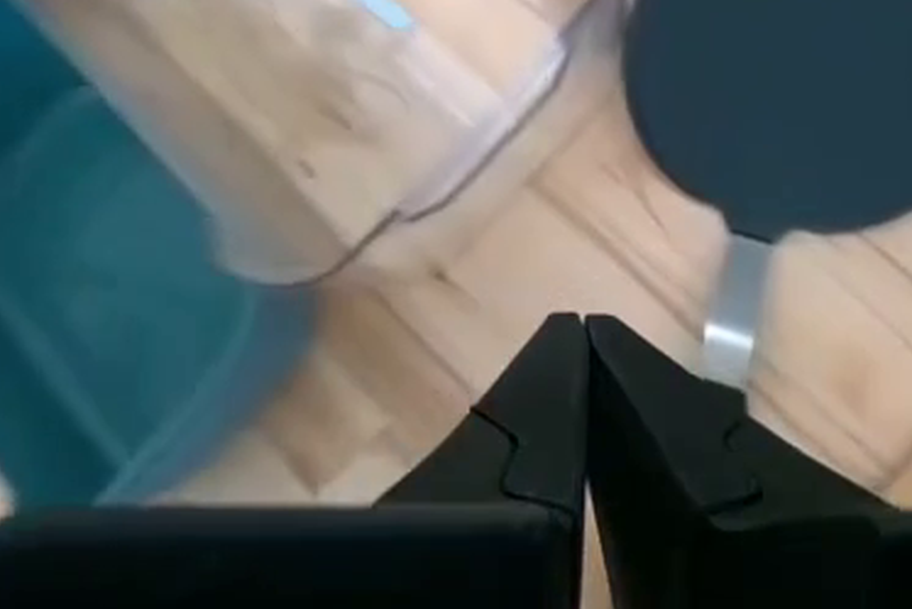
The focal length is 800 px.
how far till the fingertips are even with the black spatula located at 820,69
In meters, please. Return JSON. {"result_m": 0.211}
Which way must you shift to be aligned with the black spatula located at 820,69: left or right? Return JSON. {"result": "right"}
